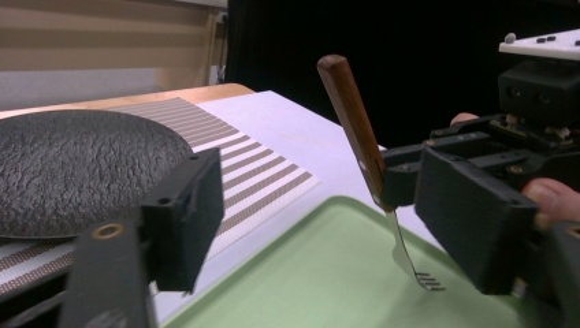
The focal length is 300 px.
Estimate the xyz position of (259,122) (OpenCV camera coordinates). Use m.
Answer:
(-0.052, -0.072, 0.509)

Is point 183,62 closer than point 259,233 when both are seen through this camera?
No

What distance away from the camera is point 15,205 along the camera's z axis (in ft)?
0.76

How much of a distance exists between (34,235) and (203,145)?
21.7 cm

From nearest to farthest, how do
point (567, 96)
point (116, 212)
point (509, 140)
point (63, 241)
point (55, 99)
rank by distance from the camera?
point (567, 96)
point (509, 140)
point (63, 241)
point (116, 212)
point (55, 99)

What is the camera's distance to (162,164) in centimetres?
32.1

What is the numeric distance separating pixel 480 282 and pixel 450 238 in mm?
15

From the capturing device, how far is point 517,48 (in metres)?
0.18

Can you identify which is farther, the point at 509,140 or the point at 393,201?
the point at 509,140

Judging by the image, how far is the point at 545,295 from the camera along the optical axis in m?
0.07

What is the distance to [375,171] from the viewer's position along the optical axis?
0.523 feet

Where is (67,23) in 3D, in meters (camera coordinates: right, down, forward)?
(-0.941, -0.595, 1.247)

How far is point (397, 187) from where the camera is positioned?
0.16m

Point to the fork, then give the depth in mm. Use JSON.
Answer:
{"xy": [356, 129], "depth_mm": 147}

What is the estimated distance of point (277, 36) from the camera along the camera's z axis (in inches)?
52.83

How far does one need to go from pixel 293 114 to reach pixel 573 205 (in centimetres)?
46.4

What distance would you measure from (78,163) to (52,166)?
0.02 metres

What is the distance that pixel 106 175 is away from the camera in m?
0.29
